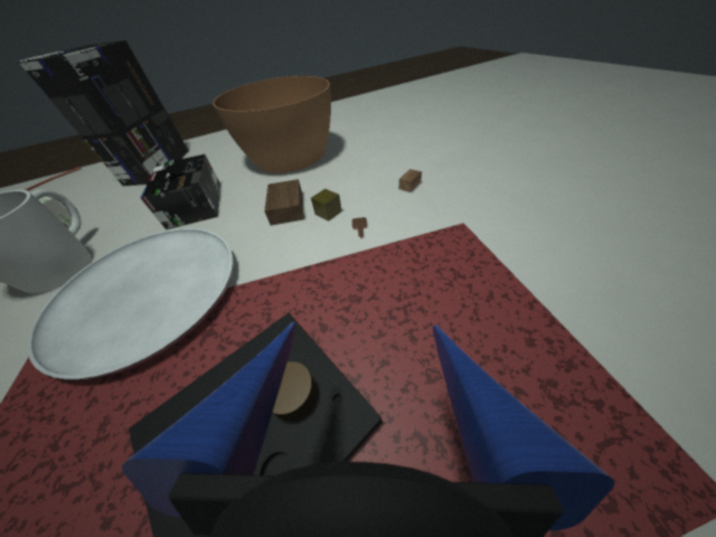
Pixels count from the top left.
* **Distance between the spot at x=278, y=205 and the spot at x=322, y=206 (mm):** 65mm
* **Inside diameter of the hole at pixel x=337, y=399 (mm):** 8mm
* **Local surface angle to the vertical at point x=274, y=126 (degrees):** 7 deg
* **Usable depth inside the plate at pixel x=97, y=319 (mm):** 12mm
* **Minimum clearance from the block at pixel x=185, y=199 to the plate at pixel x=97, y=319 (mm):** 31mm
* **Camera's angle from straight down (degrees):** 43 deg
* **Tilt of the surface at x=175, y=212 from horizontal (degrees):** 90 deg
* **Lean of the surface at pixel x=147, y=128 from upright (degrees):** 0 deg
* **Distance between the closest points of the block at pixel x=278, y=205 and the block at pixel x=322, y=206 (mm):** 17mm
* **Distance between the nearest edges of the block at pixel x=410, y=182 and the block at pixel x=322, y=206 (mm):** 101mm
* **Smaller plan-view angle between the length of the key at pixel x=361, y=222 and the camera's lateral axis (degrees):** 86 deg
